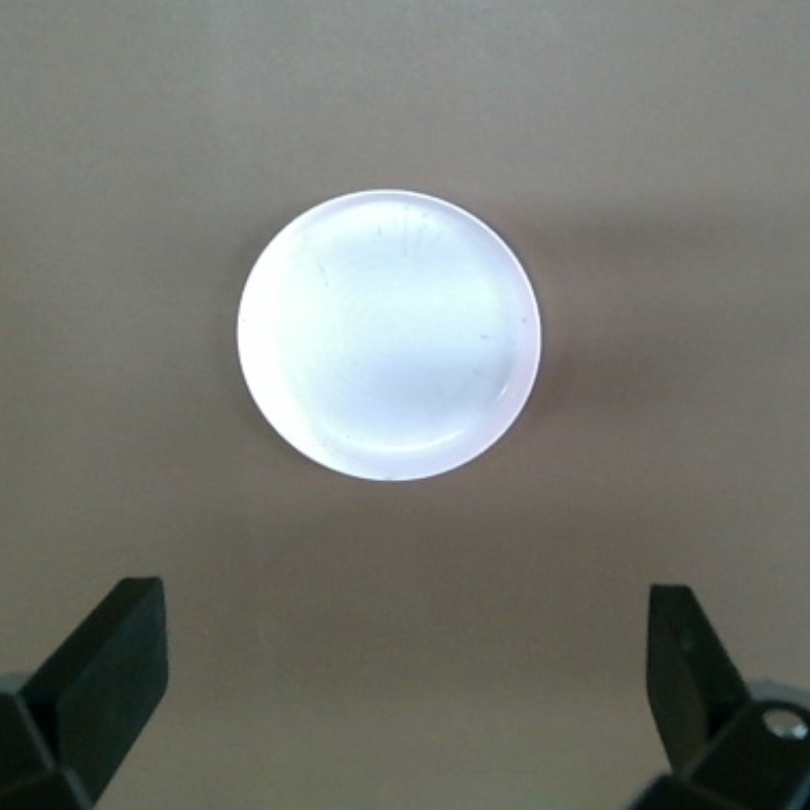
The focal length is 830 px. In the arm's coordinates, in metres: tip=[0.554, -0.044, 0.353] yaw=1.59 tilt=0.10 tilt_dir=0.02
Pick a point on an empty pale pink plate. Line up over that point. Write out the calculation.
Empty pale pink plate: at (390, 334)
Where the gripper would land: (445, 280)
Offset right in the picture ≈ -0.035 m
Offset up in the picture ≈ -0.034 m
Picture right, in the arm's axes = (cos(yaw), sin(yaw)) = (cos(1.59), sin(1.59)) = (-0.019, 1.000)
Picture up, in the arm's axes = (-sin(yaw), cos(yaw)) = (-1.000, -0.019)
Move = offset right · picture right + offset up · picture up = -0.035 · (-0.019, 1.000) + (-0.034) · (-1.000, -0.019) = (0.035, -0.034) m
New position = tip + move = (0.554, -0.044) + (0.035, -0.034) = (0.589, -0.078) m
Distance to move = √(0.035² + (-0.034)²) = 0.049 m
Lined up before moving (within 0.02 m)? 0.049 ≥ 0.02, so no
